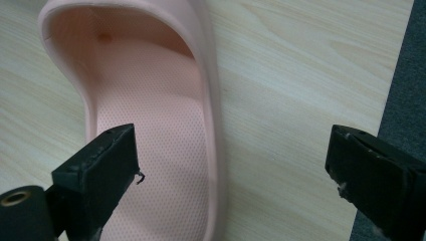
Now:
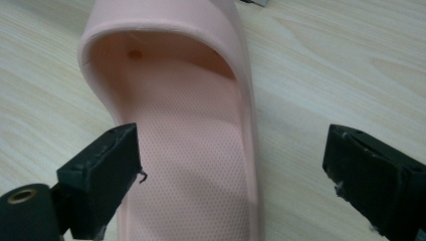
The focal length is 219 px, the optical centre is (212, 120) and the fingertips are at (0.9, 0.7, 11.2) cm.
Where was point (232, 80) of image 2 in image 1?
[194, 62]
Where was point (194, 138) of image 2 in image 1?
[159, 115]
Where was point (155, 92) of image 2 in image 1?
[123, 72]
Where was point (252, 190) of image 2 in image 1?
[212, 165]
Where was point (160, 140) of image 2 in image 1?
[127, 117]
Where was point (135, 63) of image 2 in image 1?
[104, 46]
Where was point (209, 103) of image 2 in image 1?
[174, 83]
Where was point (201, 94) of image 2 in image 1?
[167, 75]
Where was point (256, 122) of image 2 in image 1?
[221, 101]
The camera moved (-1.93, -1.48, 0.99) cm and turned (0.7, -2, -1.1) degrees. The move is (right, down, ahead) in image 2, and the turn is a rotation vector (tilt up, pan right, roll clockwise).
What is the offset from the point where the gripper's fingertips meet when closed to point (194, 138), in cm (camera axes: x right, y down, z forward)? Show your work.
In image 1: (159, 115)
Lens distortion: small
Corrected for the turn = (159, 115) rotated by (-0.7, 2, 1.1) degrees = (167, 117)
Disparity in x = 167 - 194 = -27 px
Pixels from centre = 167 - 212 = -45 px
Depth = (focal length * move right - pixels from centre * move ahead) / disparity = (219 * (-1.93) - (-45) * 0.99) / (-27) = (-422.67 - (-44.55)) / (-27) = -378.12 / (-27) = 14.0 cm
Right of the camera = (x - centre x) * depth / focal length = (194 - 212) * 14.0 / 219 = -1.2 cm
Down from the camera = (y - centre y) * depth / focal length = (138 - 120) * 14.0 / 219 = 1.2 cm
Offset = (right, down, depth) - fingertips = (-1.2, 1.2, 14.0) - (0.9, 0.7, 11.2) = (-2.1, 0.5, 2.8) cm
Is that point where the fingertips would close? no
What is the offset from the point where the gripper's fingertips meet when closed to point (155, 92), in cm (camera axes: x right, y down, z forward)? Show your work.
In image 1: (123, 72)
Lens distortion: small
Corrected for the turn = (123, 72) rotated by (-0.7, 2, 1.1) degrees = (133, 74)
Disparity in x = 133 - 155 = -22 px
Pixels from centre = 133 - 212 = -79 px
Depth = (focal length * move right - pixels from centre * move ahead) / disparity = (219 * (-1.93) - (-79) * 0.99) / (-22) = (-422.67 - (-78.21)) / (-22) = -344.46 / (-22) = 15.7 cm
Right of the camera = (x - centre x) * depth / focal length = (155 - 212) * 15.7 / 219 = -4.1 cm
Down from the camera = (y - centre y) * depth / focal length = (92 - 120) * 15.7 / 219 = -2.0 cm
Offset = (right, down, depth) - fingertips = (-4.1, -2.0, 15.7) - (0.9, 0.7, 11.2) = (-5.0, -2.7, 4.5) cm
Is that point where the fingertips would close? no
